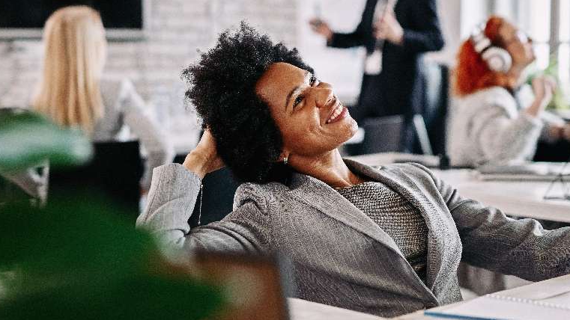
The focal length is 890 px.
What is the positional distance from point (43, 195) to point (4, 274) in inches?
1.4

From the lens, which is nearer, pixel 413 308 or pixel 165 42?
pixel 413 308

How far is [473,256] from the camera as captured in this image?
1864 millimetres

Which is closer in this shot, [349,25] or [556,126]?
[556,126]

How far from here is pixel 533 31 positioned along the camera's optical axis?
273 inches

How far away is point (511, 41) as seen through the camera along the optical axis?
3425mm

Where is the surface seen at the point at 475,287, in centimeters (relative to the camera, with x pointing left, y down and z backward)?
(-50, 34, -235)

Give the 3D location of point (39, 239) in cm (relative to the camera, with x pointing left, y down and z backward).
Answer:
(7, 2, -25)

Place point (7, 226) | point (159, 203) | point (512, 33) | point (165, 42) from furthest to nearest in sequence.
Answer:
point (165, 42), point (512, 33), point (159, 203), point (7, 226)

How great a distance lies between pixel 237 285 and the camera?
29 centimetres

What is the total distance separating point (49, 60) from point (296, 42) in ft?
12.4

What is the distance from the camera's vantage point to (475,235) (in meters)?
1.83

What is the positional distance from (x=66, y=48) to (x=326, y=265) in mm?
2284

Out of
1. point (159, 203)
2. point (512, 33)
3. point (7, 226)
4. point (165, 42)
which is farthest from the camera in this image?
point (165, 42)

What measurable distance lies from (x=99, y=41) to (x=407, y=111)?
2168 millimetres

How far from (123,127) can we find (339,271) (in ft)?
7.96

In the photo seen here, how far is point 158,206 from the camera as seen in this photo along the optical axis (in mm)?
1618

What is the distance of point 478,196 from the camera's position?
8.58 feet

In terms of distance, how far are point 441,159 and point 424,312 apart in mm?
1959

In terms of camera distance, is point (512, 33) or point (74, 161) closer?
point (74, 161)

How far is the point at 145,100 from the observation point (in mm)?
6473

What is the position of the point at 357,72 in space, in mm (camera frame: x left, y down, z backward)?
(-612, -741, -7500)

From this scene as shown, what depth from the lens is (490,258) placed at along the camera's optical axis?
1.82m
